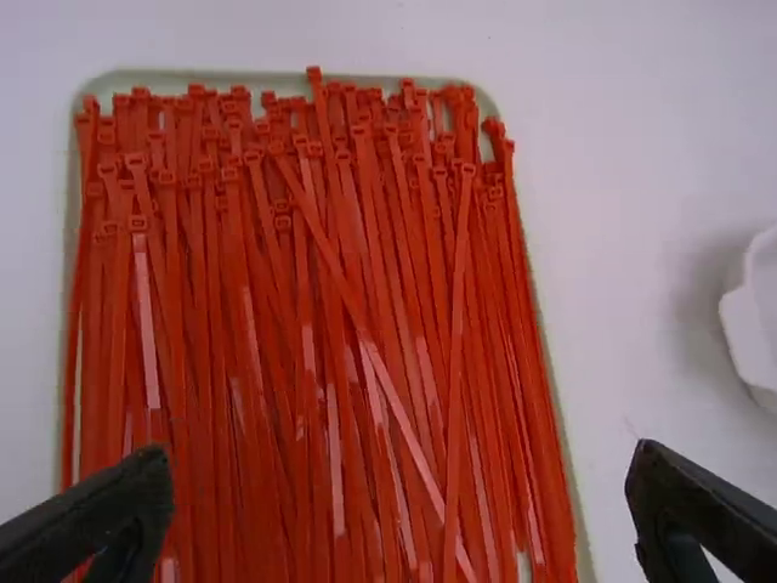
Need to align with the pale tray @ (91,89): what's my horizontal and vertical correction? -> Slide 17.9 cm to the left and 6.0 cm up.
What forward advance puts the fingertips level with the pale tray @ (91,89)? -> Approx. 22.8 cm.
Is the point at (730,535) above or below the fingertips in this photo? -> In the photo, the point at (730,535) is below the fingertips.
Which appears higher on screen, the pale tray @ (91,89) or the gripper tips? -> The pale tray @ (91,89) is higher in the frame.
